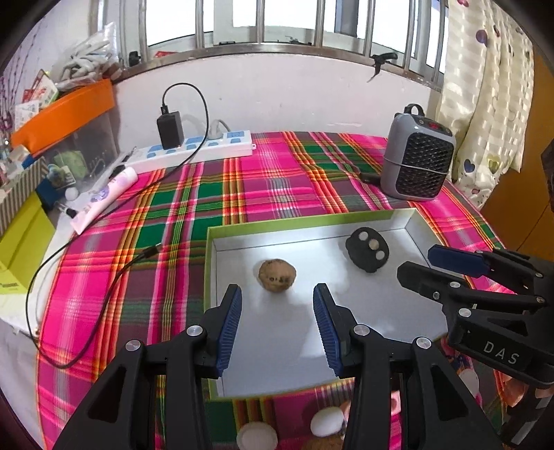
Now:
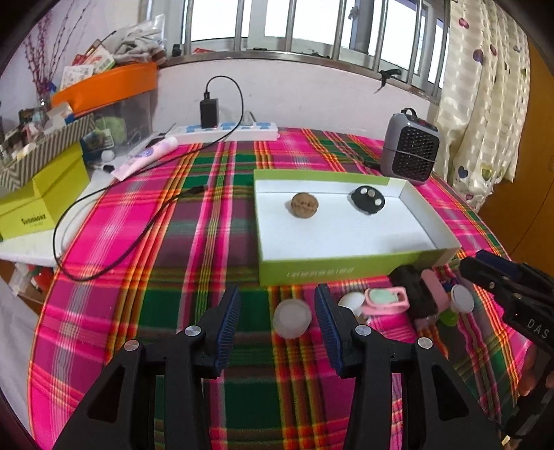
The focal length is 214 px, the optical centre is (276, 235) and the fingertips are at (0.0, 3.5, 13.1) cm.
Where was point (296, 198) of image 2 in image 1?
[264, 272]
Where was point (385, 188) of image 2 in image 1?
[387, 222]
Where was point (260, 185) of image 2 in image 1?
[219, 244]
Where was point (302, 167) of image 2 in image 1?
[281, 195]
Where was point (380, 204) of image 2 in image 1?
[383, 257]
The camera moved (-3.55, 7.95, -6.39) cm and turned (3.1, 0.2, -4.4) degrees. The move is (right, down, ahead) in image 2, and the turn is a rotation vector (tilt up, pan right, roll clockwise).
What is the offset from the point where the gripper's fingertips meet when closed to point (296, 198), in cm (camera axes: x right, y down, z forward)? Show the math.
In image 1: (264, 272)
Lens distortion: small
Corrected for the turn = (264, 272) rotated by (-3.1, -0.2, 4.4) degrees = (260, 283)
Disparity in y = 283 − 198 = 85 px
Pixels from centre = 283 − 235 = 48 px
Depth = (focal length × move down − pixels from centre × move ahead) ÷ disparity = (214 × 7.95 − 48 × (-6.39)) ÷ 85 = (1701.3 − (-306.72)) ÷ 85 = 2008.02 ÷ 85 = 23.6 cm
Right of the camera = (x − centre x) × depth ÷ focal length = (296 − 276) × 23.6 ÷ 214 = 2.2 cm
Down from the camera = (y − centre y) × depth ÷ focal length = (198 − 235) × 23.6 ÷ 214 = -4.1 cm
Offset = (right, down, depth) − fingertips = (2.2, -4.1, 23.6) − (0.0, 3.5, 13.1) = (2.2, -7.6, 10.5) cm
Between the fingers? no
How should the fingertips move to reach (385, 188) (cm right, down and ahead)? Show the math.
In image 1: (387, 222)
Lens distortion: too large to triangulate
Estimated depth ≈ 29.3 cm
Right of the camera ≈ 16.6 cm
Down from the camera ≈ -7.3 cm
Offset = (right, down, depth) − fingertips = (16.6, -7.3, 29.3) − (0.0, 3.5, 13.1) = (16.6, -10.8, 16.2) cm
Between the fingers? no
